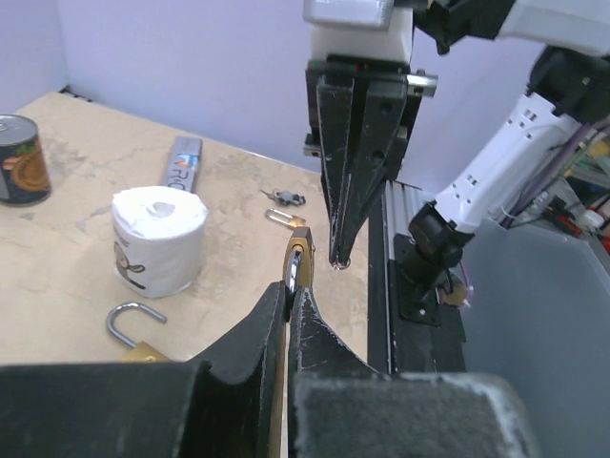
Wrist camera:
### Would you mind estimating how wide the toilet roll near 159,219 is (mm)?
Around 101 mm across.

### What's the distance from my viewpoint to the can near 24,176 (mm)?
About 507 mm.

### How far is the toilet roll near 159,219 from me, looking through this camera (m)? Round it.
Somewhere near 0.44 m.

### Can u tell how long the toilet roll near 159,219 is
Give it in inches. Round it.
My estimate is 6 in.

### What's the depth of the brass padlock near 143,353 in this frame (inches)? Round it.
17 in, roughly.

